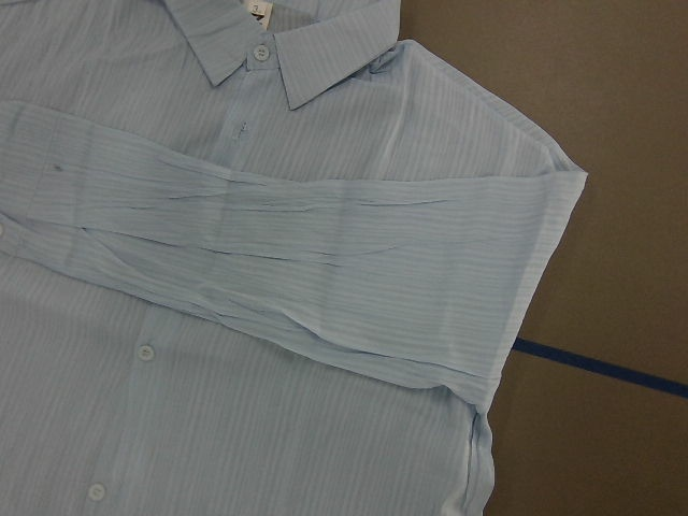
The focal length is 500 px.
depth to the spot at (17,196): 39.2 cm
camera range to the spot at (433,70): 40.5 cm
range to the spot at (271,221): 39.1 cm
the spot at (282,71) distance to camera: 40.2 cm
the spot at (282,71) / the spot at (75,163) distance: 18.0 cm
